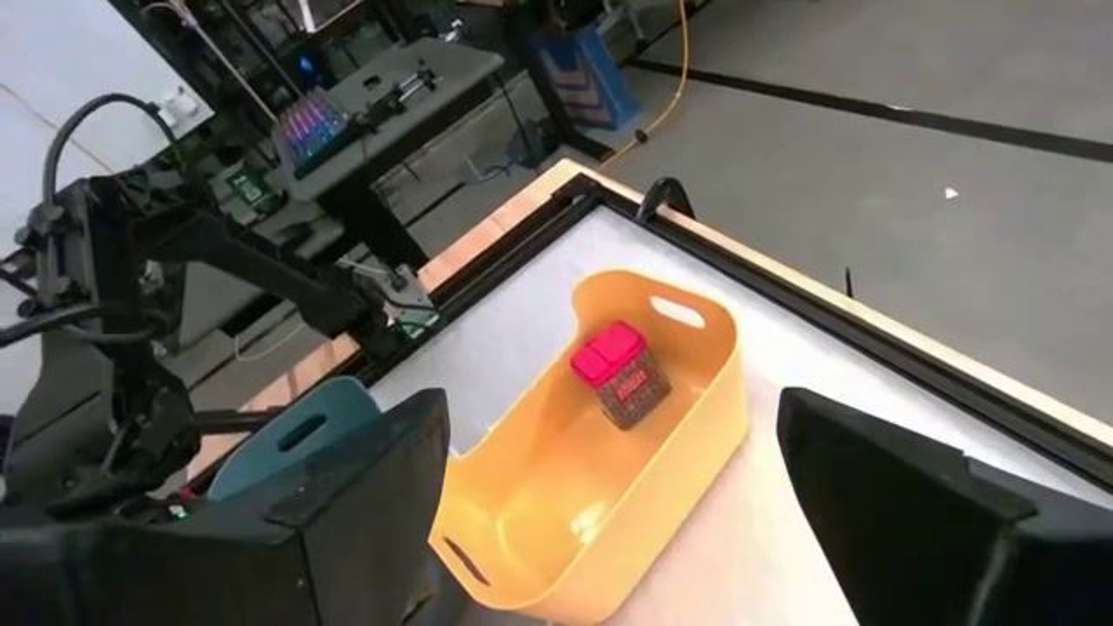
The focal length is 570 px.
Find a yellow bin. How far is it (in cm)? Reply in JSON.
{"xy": [696, 437], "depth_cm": 40.7}
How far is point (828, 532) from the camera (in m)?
0.09
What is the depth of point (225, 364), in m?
3.02
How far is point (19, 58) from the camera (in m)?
2.43
